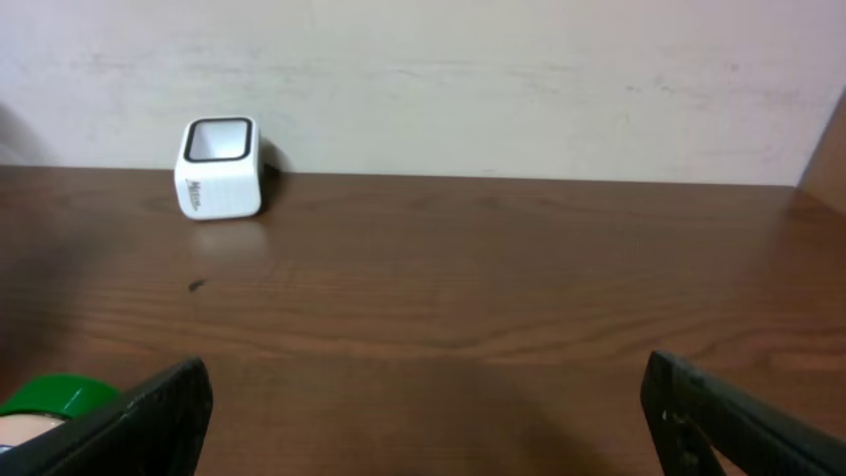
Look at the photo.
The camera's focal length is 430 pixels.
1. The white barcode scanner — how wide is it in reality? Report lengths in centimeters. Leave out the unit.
8.9
